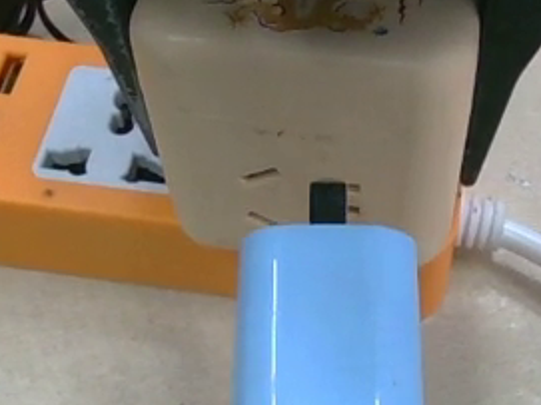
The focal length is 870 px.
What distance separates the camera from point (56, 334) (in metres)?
0.21

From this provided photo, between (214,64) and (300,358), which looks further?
(214,64)

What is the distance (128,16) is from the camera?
0.505 feet

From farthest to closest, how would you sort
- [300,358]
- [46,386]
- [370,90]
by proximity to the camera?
[46,386] > [370,90] > [300,358]

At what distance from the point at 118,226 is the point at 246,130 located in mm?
59

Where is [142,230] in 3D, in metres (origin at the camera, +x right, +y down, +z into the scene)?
(-0.028, 0.007, 0.198)

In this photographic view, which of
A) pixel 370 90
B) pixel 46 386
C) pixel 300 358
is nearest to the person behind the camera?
pixel 300 358

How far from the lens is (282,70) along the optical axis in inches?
5.53

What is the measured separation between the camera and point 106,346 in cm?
20.9

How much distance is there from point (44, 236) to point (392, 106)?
0.10 m

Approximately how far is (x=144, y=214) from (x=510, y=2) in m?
0.09

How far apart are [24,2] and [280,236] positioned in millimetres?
153

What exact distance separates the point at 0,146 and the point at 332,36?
0.331 ft

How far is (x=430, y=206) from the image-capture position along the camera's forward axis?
0.521 feet

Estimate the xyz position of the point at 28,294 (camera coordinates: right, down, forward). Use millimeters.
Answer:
(-59, 23, 219)

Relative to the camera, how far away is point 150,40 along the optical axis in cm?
14.3

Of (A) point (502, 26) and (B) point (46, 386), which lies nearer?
(A) point (502, 26)

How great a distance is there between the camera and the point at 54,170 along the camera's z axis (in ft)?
0.67

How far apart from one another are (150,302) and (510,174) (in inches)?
3.98

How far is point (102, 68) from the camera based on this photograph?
21.9 centimetres

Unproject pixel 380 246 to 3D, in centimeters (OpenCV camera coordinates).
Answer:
(1.6, 0.6, 12.4)

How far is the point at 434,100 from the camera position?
0.455ft
